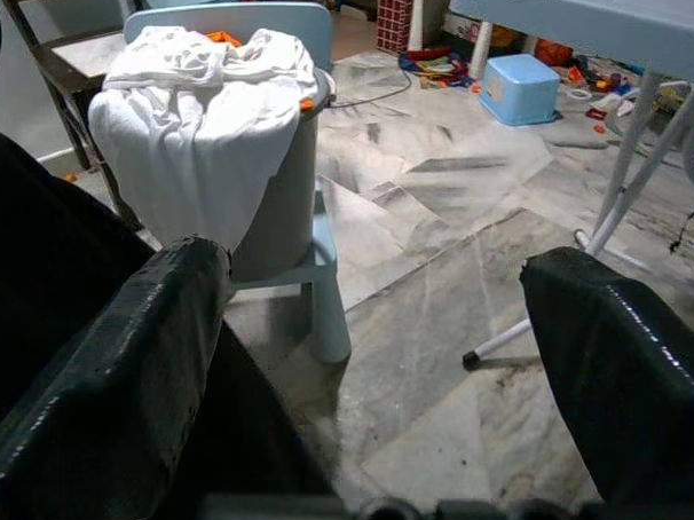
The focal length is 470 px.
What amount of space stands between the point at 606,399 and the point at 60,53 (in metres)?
1.45

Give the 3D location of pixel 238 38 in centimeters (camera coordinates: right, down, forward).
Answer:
(-19.1, -39.1, 82.0)

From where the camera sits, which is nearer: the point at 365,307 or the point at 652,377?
the point at 652,377

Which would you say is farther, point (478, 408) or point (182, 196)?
point (478, 408)

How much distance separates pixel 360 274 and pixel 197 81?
69.5 cm

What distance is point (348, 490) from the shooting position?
2.694 feet

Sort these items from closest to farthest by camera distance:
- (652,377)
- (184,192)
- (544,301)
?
(652,377) < (544,301) < (184,192)

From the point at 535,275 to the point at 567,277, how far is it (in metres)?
0.01

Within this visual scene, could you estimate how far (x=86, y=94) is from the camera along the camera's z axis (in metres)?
1.02

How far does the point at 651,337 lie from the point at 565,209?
1481 mm

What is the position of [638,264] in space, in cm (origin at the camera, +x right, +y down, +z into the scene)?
(75.6, 1.1, 122.3)

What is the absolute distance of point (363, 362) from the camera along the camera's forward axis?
1.01 m

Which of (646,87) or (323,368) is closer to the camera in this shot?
(646,87)

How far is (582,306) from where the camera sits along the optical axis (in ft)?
0.26

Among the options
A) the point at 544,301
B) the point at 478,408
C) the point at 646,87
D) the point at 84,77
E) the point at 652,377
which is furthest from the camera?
the point at 84,77

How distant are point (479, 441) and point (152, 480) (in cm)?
91.6

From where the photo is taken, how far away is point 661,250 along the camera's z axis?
1.29 meters

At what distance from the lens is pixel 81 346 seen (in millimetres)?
61

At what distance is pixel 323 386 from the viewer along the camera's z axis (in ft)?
3.16

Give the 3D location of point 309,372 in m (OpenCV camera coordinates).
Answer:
(-0.079, 0.238, 0.988)

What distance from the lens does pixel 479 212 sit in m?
1.39

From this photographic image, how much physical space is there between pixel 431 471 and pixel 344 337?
0.30 metres

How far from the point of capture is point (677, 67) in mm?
415
